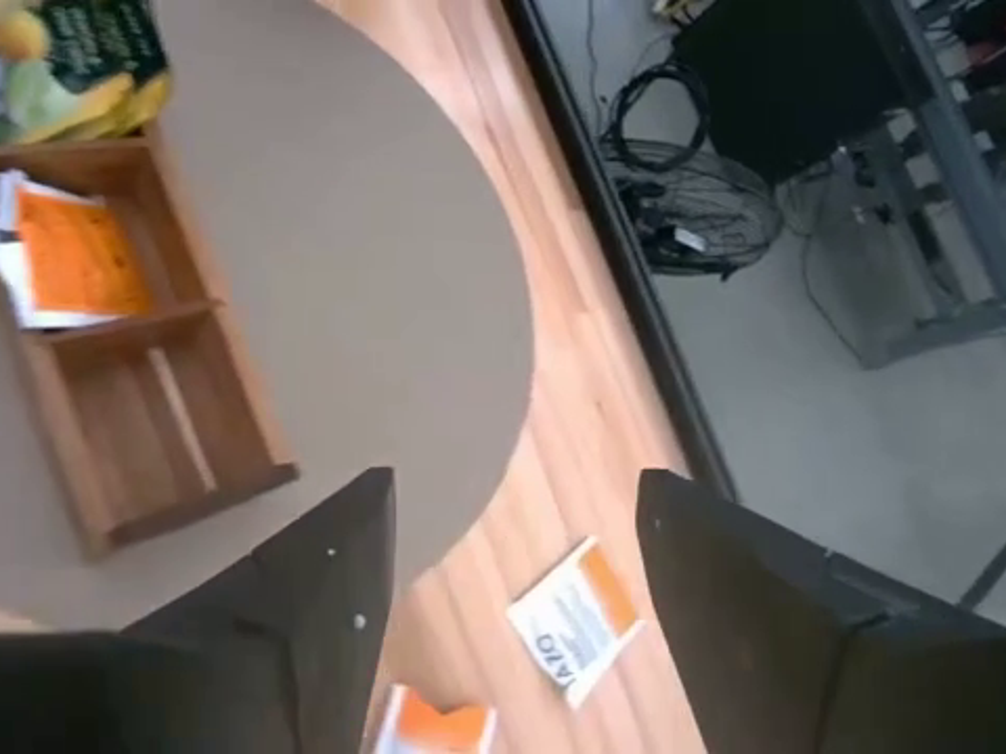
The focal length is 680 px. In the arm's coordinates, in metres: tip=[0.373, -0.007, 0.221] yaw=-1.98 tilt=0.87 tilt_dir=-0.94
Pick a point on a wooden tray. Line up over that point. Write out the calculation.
Wooden tray: at (147, 394)
Going straight down, the gripper lands at: (210, 583)
Offset right in the picture ≈ -0.040 m
Offset up in the picture ≈ 0.079 m
Picture right, in the arm's axes = (cos(yaw), sin(yaw)) = (cos(-1.98), sin(-1.98)) = (-0.398, -0.917)
Picture up, in the arm's axes = (-sin(yaw), cos(yaw)) = (0.917, -0.398)
Move = offset right × picture right + offset up × picture up = -0.040 × (-0.398, -0.917) + 0.079 × (0.917, -0.398) = (0.088, 0.005) m
New position = tip + move = (0.373, -0.007) + (0.088, 0.005) = (0.461, -0.002) m
Length of the move = √(0.088² + 0.005²) = 0.088 m
Lined up to begin with (within 0.02 m)? 0.088 ≥ 0.02, so no
